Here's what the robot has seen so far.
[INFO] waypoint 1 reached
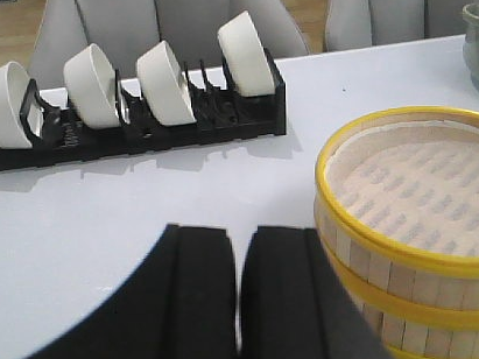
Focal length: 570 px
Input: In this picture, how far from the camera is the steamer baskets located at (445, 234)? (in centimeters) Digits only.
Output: 48.6
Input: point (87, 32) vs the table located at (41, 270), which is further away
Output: point (87, 32)
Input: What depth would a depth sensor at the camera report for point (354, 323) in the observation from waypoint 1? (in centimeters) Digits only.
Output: 8.6
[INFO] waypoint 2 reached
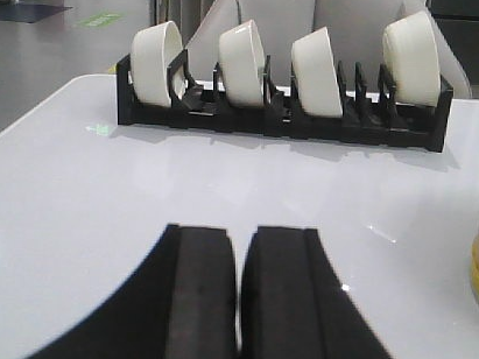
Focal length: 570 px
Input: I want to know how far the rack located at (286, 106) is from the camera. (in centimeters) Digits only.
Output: 74.7
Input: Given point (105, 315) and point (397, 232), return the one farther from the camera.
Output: point (397, 232)
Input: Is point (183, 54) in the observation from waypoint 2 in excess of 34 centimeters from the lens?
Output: Yes.
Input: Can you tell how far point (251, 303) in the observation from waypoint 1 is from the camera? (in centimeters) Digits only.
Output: 9.1
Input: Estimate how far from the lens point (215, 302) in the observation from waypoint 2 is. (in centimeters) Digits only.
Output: 9.4
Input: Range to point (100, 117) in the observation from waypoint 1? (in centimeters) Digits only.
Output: 73.8
